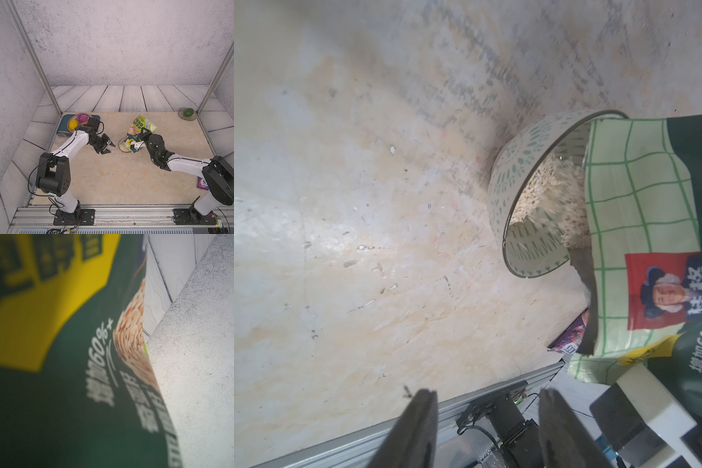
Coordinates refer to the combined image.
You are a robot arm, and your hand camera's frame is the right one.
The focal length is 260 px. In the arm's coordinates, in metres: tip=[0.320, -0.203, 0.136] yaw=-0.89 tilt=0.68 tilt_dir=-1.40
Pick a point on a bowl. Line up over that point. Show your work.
Bowl: pixel (522, 161)
Spot straight below the gripper: (368, 216)
Gap right in the image: about 0.078 m
Gap up in the image: about 0.034 m
Image right, in the arm's axes = (cos(yaw), sin(yaw)) = (cos(-0.89), sin(-0.89)) = (0.629, -0.777)
Image up, in the arm's axes = (-sin(yaw), cos(yaw)) = (0.777, 0.629)
Move = gap right * image right + gap up * image up = 0.078 * (0.629, -0.777) + 0.034 * (0.777, 0.629) = (0.075, -0.039) m
New position = tip + move = (0.320, -0.203) + (0.075, -0.039) = (0.395, -0.242) m
Distance to move = sqrt(0.075^2 + (-0.039)^2) = 0.085 m
Lined up before moving (within 0.02 m)? 0.085 >= 0.02, so no
